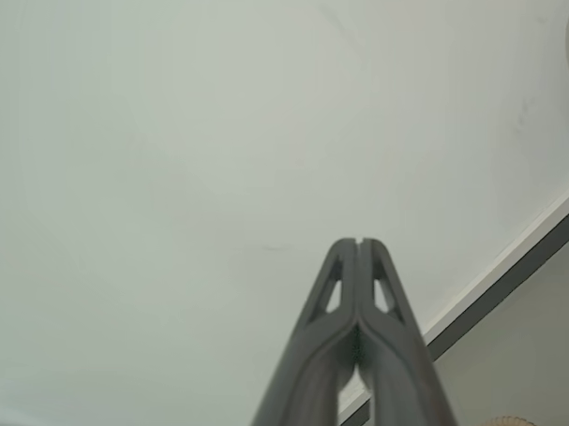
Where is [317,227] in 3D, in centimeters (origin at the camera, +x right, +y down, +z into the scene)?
(4.7, 2.1, 68.1)

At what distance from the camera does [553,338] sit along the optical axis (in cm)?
60.1

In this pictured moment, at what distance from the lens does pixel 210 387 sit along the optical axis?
0.88 meters

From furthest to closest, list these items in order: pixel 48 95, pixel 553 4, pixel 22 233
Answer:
pixel 22 233 > pixel 48 95 > pixel 553 4

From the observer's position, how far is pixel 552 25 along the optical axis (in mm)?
503

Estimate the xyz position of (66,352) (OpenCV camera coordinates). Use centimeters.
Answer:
(-38.3, 24.8, 86.6)

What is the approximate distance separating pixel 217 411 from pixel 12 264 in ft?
1.47

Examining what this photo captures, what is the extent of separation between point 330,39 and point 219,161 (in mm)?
219

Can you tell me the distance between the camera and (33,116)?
0.64m

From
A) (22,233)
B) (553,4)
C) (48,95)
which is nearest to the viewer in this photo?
(553,4)

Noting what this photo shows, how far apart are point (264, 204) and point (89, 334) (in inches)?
16.12

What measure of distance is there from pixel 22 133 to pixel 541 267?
77.1 cm

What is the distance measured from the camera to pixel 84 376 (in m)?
0.90

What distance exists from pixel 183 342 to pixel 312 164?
0.41 m

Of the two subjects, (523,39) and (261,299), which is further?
(261,299)

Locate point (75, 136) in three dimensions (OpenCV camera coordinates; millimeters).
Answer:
(-270, -100, 647)

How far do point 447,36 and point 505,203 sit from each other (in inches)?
10.15

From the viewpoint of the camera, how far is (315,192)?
0.65 meters

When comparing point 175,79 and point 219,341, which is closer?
point 175,79

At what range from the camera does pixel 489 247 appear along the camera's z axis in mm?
672

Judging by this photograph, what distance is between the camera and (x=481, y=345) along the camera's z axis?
0.73 metres

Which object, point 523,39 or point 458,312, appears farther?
point 458,312

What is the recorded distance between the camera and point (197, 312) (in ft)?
2.58
